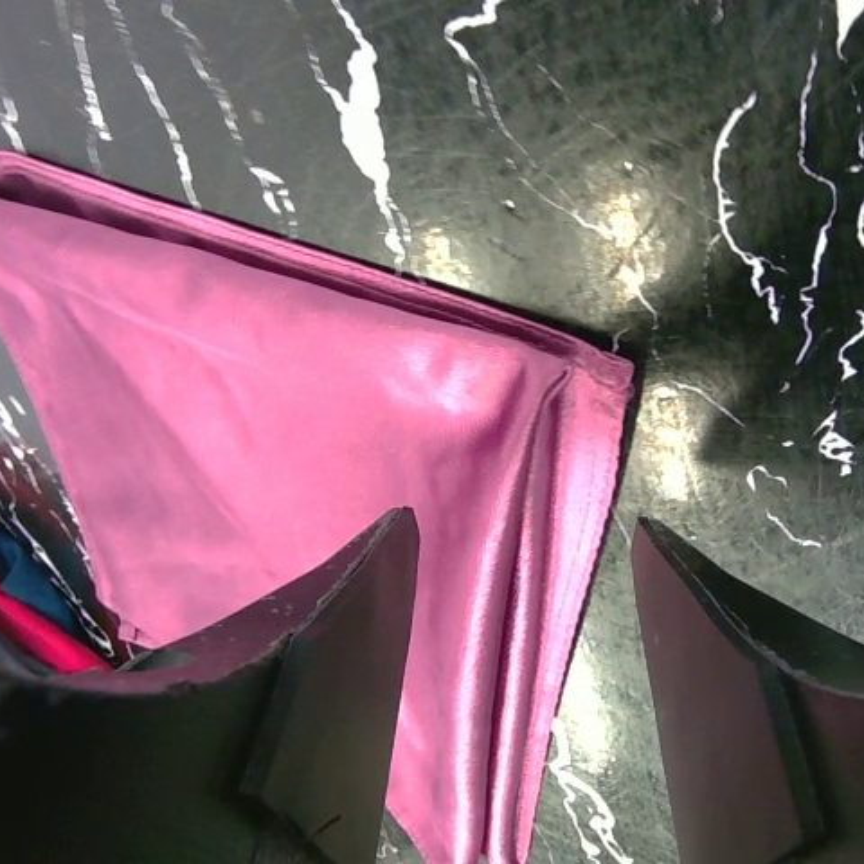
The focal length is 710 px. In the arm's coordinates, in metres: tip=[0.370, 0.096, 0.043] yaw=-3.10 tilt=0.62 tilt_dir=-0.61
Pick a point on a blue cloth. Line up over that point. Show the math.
Blue cloth: pixel (20, 575)
Going straight down, the gripper lands at: (575, 471)
Gap right in the image ≈ -0.353 m
Gap up in the image ≈ -0.174 m
Image right, in the arm's axes = (cos(yaw), sin(yaw)) = (cos(-3.10), sin(-3.10)) = (-0.999, -0.042)
Image up, in the arm's axes = (-sin(yaw), cos(yaw)) = (0.042, -0.999)
Move = gap right × image right + gap up × image up = -0.353 × (-0.999, -0.042) + (-0.174) × (0.042, -0.999) = (0.345, 0.189) m
Goal = tip + move = (0.370, 0.096) + (0.345, 0.189) = (0.715, 0.285) m
Distance to move = √(0.345² + 0.189²) = 0.393 m
Lined up before moving (within 0.02 m)? 0.393 ≥ 0.02, so no
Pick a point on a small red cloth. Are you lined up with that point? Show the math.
Small red cloth: pixel (0, 611)
Going straight down, the gripper lands at: (575, 471)
Gap right in the image ≈ -0.353 m
Gap up in the image ≈ -0.190 m
Image right, in the arm's axes = (cos(yaw), sin(yaw)) = (cos(-3.10), sin(-3.10)) = (-0.999, -0.042)
Image up, in the arm's axes = (-sin(yaw), cos(yaw)) = (0.042, -0.999)
Move = gap right × image right + gap up × image up = -0.353 × (-0.999, -0.042) + (-0.190) × (0.042, -0.999) = (0.345, 0.205) m
Goal = tip + move = (0.370, 0.096) + (0.345, 0.205) = (0.715, 0.301) m
Distance to move = √(0.345² + 0.205²) = 0.401 m
Lined up (within 0.02 m)? 0.401 ≥ 0.02, so no
